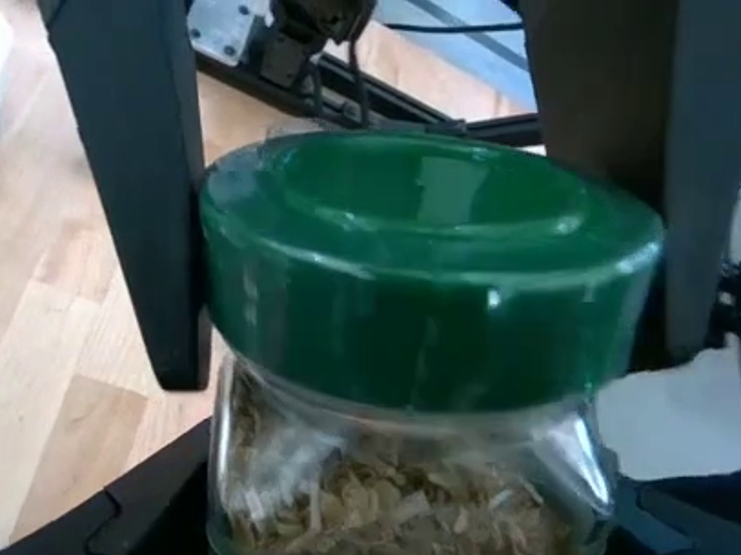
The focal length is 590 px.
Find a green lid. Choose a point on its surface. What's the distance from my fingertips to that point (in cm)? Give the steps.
Where the fingertips would meet: at (345, 433), depth ≈ 11.0 cm
Green lid: at (434, 268), depth ≈ 4.8 cm
Ahead = object depth − fingertip depth = 4.8 − 11.0 = -6.2 cm
Right of the fingertips ≈ 0.2 cm
Down from the fingertips ≈ -2.4 cm
Straight-line distance = √(ahead² + right² + down²) = √((-6.2)² + 0.2² + (-2.4)²) = 6.7 cm
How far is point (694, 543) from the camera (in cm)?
6.0
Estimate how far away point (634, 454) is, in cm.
180.3
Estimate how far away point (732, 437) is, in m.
2.03
